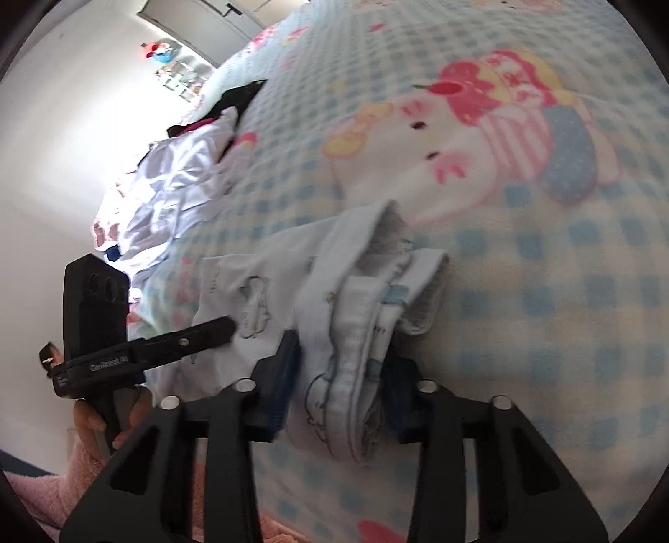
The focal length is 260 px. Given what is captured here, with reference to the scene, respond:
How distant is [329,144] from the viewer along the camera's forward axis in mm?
216

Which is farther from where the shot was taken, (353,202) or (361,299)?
(353,202)

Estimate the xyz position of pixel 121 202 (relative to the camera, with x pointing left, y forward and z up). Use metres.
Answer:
(0.490, 0.434, 0.163)

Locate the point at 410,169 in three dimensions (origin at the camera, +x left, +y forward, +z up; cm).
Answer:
(-5.2, 15.8, 6.9)

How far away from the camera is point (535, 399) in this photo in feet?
0.23

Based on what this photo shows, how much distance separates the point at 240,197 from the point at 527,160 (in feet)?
0.91

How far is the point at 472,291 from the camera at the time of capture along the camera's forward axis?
4.16 inches

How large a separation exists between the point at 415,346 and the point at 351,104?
0.24 meters

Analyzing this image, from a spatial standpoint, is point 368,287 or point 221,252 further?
point 221,252

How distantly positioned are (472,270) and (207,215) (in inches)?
12.36

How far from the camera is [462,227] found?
0.393ft

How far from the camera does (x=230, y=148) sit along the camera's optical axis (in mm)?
379

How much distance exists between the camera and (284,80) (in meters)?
0.38

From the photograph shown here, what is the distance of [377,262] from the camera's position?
10.3 centimetres

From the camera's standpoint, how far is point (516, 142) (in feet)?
0.37

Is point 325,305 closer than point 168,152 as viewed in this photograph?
Yes

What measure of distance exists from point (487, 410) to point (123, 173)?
0.71 m

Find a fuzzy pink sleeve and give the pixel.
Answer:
(82, 480)
